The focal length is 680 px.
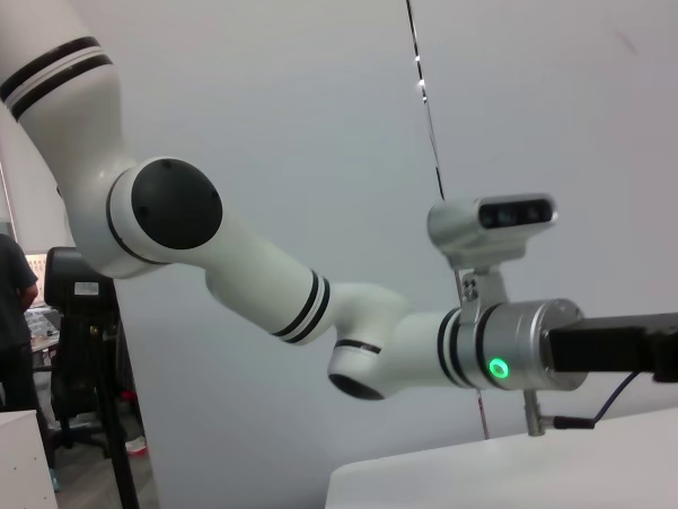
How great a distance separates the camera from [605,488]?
69.5cm

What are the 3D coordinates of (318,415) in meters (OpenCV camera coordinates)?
(-0.026, 0.209, 0.884)

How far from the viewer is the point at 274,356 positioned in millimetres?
880

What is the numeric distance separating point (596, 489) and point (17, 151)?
4.884 m

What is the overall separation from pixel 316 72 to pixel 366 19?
8.8 cm

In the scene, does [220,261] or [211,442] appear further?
[211,442]

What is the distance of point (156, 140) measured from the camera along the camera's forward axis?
86.8 centimetres

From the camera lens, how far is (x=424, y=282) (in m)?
0.868

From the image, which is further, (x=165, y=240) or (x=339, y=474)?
(x=339, y=474)

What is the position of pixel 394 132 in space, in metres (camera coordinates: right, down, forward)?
(0.069, -0.153, 0.856)

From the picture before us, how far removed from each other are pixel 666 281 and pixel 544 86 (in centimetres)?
28.9

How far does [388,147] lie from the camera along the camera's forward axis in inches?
33.78

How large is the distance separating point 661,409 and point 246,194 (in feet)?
1.962

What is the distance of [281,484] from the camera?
89.2cm

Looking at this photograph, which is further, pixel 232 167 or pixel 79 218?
pixel 232 167

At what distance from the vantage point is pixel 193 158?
2.852 ft

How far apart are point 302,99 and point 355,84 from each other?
69mm

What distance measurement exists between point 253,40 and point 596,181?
1.508 feet

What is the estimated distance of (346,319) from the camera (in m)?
0.585

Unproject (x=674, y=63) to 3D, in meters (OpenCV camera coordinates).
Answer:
(0.409, -0.233, 0.838)

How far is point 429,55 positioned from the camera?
847mm
